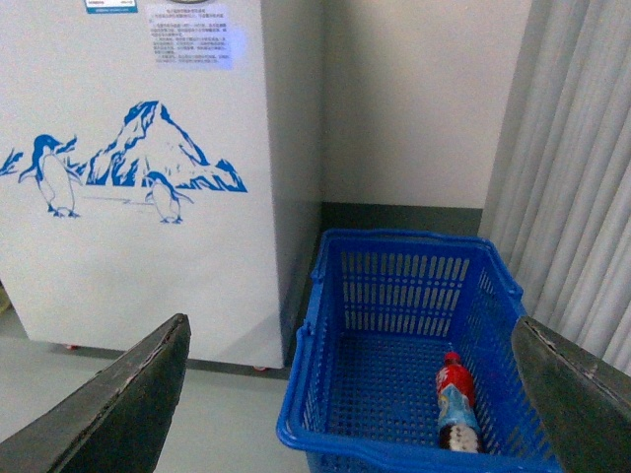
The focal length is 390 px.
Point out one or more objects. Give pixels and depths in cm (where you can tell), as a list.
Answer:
- grey floor (209, 424)
- wall (414, 99)
- blue plastic basket (394, 286): 79.1 cm
- pale curtain (572, 148): 60.6 cm

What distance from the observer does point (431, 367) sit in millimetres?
769

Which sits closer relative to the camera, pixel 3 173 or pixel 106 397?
pixel 106 397

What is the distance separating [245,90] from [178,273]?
309 millimetres

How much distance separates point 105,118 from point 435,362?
705 millimetres

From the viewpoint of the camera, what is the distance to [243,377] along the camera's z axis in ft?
2.48

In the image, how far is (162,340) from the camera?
86 millimetres

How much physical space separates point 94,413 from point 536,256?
80.5cm

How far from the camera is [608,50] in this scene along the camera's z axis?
52.0 cm

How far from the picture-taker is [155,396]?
0.08 m

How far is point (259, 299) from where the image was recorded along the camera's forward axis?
0.65m

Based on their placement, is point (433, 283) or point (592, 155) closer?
point (592, 155)

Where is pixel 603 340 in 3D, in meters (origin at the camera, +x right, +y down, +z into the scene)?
(0.405, 0.140, 0.547)

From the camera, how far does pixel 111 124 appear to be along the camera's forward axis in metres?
0.51

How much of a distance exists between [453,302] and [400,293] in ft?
0.35

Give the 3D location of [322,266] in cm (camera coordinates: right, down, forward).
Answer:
(1.2, 4.4, 67.9)

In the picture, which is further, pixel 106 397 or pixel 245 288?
pixel 245 288

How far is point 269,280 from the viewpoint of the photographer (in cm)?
62.3
